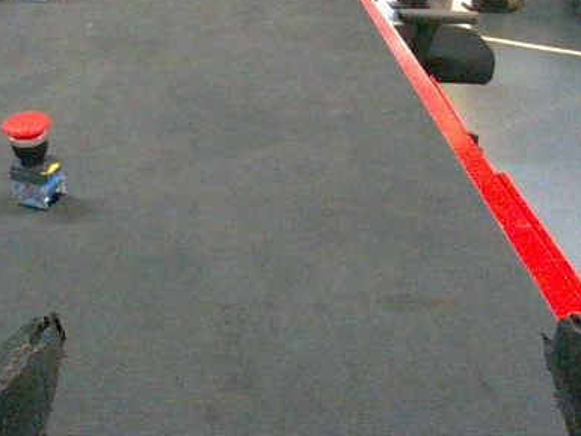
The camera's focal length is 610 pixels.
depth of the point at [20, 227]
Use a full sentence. The point at [20, 227] has a depth from the camera of 49.8 centimetres.
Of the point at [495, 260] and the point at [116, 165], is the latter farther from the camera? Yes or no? Yes
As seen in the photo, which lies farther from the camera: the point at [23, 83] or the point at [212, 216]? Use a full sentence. Of the point at [23, 83] and the point at [212, 216], the one farther from the camera is the point at [23, 83].
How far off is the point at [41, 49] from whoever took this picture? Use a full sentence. The point at [41, 49] is at a depth of 89.9 centimetres.
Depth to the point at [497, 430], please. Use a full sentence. From the lens, the point at [497, 430] is about 36.0 centimetres away.
